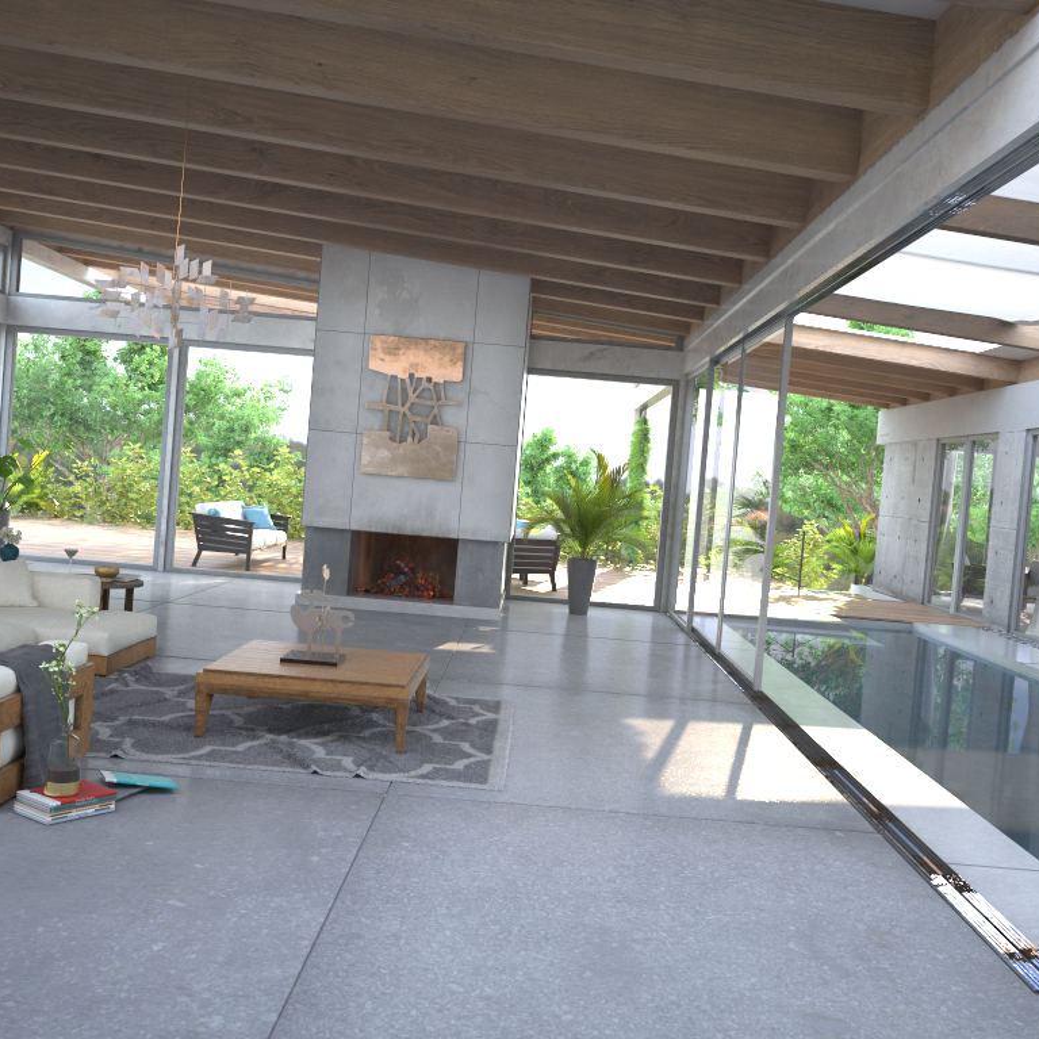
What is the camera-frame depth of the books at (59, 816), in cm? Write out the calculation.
Opposite edges: (13, 810), (114, 809)
True size across the line of sight ≈ 38.5 cm
Apparent size = √((114 − 13)² + (810 − 809)²) = 101 px
Focal length ≈ 1200 px
Distance from the camera = focal length × true size / apparent size = 1200 × 38.5 / 101 = 457.4 cm
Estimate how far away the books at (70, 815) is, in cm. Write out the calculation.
Opposite edges: (14, 811), (114, 810)
True size across the line of sight ≈ 38.3 cm
Apparent size = √((114 − 14)² + (811 − 810)²) = 100 px
Distance from the camera = focal length × true size / apparent size = 1200 × 38.3 / 100 = 459.6 cm
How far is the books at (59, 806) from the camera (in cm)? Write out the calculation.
Opposite edges: (15, 803), (115, 803)
True size across the line of sight ≈ 38.0 cm
Apparent size = 115 − 15 = 100 px
Distance from the camera = focal length × true size / apparent size = 1200 × 38.0 / 100 = 456.0 cm
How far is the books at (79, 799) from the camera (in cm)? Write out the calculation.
Opposite edges: (18, 801), (108, 787)
True size across the line of sight ≈ 34.5 cm
Apparent size = √((108 − 18)² + (801 − 787)²) = 91 px
Distance from the camera = focal length × true size / apparent size = 1200 × 34.5 / 91 = 454.9 cm
